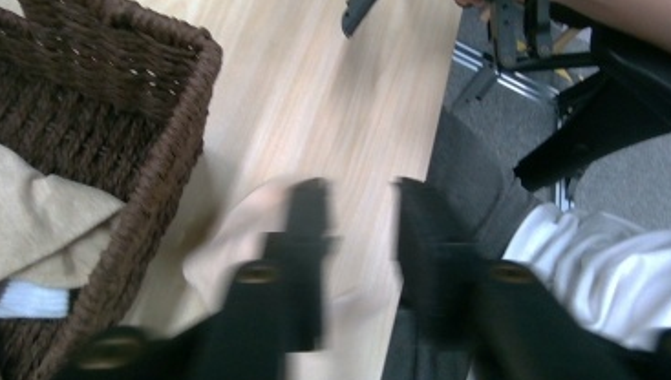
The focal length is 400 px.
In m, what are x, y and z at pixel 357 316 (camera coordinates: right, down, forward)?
(0.015, 0.091, 0.286)

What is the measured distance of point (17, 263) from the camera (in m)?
0.199

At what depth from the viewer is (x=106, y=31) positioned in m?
0.173

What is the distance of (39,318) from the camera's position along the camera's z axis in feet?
0.695

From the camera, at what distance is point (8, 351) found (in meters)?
0.204

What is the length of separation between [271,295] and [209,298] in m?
0.206

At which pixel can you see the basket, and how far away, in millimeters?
[163, 77], 199 millimeters

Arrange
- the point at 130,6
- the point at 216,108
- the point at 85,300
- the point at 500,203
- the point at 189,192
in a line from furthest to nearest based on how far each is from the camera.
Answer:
the point at 500,203 → the point at 216,108 → the point at 189,192 → the point at 130,6 → the point at 85,300

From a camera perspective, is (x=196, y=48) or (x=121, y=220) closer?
(x=121, y=220)

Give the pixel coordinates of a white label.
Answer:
[30, 300]

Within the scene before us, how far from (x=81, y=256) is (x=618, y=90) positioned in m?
0.508

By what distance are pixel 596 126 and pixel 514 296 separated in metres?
0.494

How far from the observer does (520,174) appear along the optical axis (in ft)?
1.929

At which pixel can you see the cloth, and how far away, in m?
[236,242], 0.268 m

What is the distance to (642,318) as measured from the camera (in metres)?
0.319

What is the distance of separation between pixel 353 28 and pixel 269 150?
10.6 cm

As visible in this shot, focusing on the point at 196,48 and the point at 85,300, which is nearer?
the point at 85,300

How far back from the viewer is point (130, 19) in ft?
0.531

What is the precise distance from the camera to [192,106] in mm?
160

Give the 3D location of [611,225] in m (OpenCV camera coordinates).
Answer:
(0.293, 0.038, 0.428)
